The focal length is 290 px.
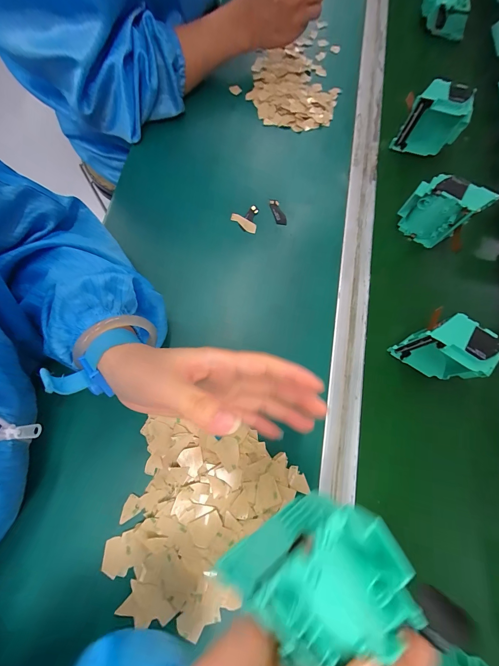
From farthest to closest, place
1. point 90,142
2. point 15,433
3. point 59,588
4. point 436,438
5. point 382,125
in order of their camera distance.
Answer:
point 382,125 > point 90,142 > point 436,438 > point 59,588 > point 15,433

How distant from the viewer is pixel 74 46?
1.047ft

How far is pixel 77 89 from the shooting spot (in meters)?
0.355

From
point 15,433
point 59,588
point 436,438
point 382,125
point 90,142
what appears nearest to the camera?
point 15,433

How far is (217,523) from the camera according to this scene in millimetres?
262

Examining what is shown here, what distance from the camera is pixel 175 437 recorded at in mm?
287

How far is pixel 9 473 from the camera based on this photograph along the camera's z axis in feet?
0.694

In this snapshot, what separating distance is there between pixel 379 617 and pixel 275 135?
0.513 metres

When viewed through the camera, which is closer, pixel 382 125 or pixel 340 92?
pixel 340 92

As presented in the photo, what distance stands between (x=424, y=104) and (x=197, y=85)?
33.0 cm

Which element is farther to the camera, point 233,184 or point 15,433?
point 233,184

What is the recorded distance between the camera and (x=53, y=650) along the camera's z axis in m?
0.234

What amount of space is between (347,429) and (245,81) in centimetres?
50.8

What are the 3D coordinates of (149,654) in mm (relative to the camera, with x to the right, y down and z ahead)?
(-61, 195, 174)

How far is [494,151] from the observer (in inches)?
16.61

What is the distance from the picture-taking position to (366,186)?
0.393m

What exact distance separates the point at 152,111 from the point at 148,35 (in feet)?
0.240

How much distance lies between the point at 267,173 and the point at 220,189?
0.073 meters

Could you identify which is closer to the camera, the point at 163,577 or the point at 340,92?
the point at 163,577

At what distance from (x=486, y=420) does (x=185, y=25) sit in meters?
0.645

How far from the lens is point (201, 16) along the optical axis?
1.341 ft

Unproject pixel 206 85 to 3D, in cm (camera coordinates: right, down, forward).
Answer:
(-6.6, -37.9, 44.6)

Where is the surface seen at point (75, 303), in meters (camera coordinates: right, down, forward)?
(-0.137, -0.023, 0.228)
